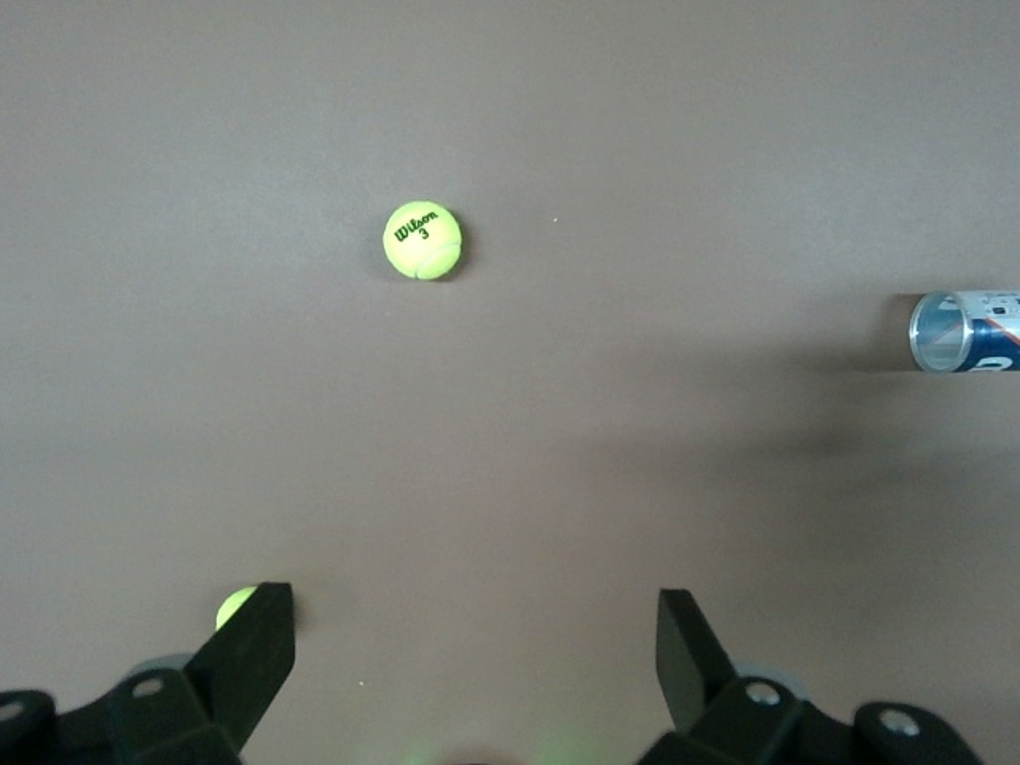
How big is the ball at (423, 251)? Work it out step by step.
Physical size ≈ 6.7 cm
Edges: (423, 201), (423, 279)
Size in the image = 279 - 201 = 78 px
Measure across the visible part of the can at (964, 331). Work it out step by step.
Physical size ≈ 6.8 cm
Edges: (964, 292), (964, 370)
Size in the image = 370 - 292 = 78 px
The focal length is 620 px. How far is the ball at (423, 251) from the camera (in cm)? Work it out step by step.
Depth = focal length · physical size / size in the image = 620 · 6.7 / 78 = 53.3 cm
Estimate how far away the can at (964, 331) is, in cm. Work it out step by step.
Depth = focal length · physical size / size in the image = 620 · 6.8 / 78 = 54.1 cm
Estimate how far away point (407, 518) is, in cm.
63.1
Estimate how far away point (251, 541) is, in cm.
63.8
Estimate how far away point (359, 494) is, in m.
0.628
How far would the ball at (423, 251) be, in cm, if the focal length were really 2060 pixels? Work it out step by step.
Depth = focal length · physical size / size in the image = 2060 · 6.7 / 78 = 176.9 cm
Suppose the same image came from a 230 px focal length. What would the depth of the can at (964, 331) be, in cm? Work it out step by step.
Depth = focal length · physical size / size in the image = 230 · 6.8 / 78 = 20.1 cm
